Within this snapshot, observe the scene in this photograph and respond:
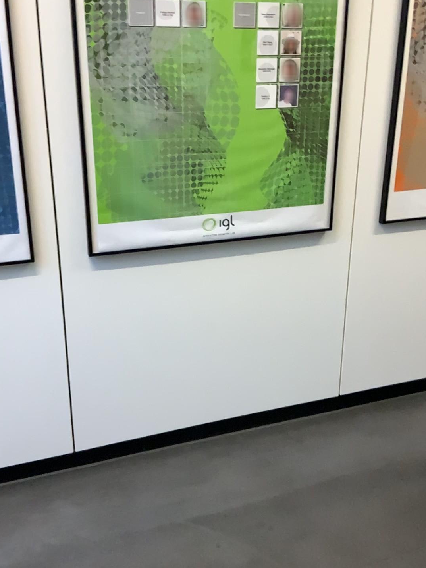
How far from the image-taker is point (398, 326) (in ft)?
8.91

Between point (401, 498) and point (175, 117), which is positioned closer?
point (175, 117)

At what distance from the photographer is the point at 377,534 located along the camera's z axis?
211 cm

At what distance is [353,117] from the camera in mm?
2273

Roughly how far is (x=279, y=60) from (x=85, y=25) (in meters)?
0.64

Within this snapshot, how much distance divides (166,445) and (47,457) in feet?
1.47

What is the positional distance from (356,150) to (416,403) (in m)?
1.18

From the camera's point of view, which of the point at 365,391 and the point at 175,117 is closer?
the point at 175,117

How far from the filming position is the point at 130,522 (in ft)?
7.08

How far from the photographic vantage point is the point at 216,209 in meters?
2.21

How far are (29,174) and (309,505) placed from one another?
145 cm

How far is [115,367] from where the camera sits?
91.5 inches

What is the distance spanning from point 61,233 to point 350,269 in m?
1.14

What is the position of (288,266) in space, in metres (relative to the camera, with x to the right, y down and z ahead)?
(0.29, -0.07, 2.42)

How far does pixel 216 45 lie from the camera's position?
200cm

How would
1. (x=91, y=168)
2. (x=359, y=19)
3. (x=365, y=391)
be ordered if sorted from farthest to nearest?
(x=365, y=391) > (x=359, y=19) > (x=91, y=168)

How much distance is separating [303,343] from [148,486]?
81cm

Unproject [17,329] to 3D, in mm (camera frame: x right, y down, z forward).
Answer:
(-652, 149, 2145)

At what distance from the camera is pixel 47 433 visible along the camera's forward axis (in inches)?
91.6

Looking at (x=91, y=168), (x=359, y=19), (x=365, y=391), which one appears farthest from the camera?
(x=365, y=391)

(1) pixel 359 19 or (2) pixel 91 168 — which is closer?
(2) pixel 91 168

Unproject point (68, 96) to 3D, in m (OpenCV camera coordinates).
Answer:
(-0.44, -0.57, 1.93)

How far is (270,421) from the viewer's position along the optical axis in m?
2.66
